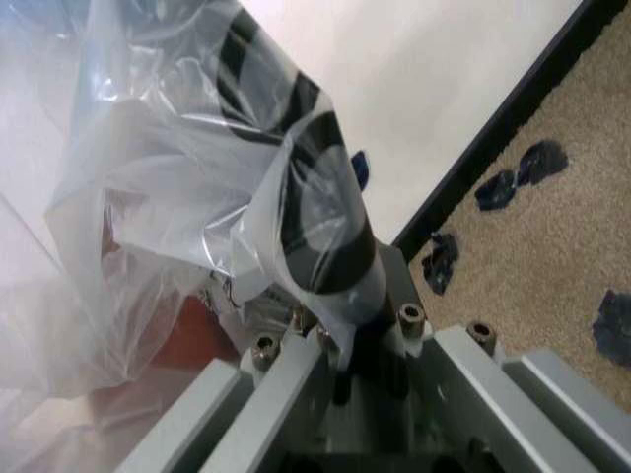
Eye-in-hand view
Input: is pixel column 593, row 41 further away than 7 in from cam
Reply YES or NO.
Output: YES
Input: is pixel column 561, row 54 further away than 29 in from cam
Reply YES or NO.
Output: NO
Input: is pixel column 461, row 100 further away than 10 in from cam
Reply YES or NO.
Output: YES
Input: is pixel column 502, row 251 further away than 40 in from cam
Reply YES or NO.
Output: NO
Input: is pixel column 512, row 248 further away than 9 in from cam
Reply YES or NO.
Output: YES
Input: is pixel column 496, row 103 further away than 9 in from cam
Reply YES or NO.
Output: YES
